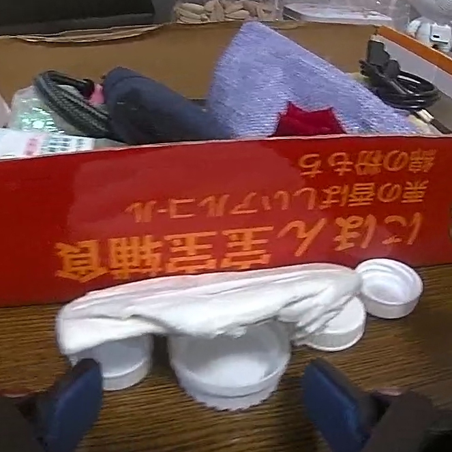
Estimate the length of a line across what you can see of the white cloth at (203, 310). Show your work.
Physical size ≈ 9.0 cm
Endpoints: (56, 323), (352, 297)
Size in pixels = √((352 - 56)² + (323 - 297)²) = 297 px
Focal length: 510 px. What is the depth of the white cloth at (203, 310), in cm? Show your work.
Distance = focal length × physical size / size in pixels = 510 × 9.0 / 297 = 15.5 cm
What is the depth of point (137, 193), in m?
0.178
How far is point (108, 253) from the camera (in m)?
0.193
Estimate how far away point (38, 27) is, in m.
0.435
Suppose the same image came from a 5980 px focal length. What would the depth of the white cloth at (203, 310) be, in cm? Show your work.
Distance = focal length × physical size / size in pixels = 5980 × 9.0 / 297 = 181.2 cm
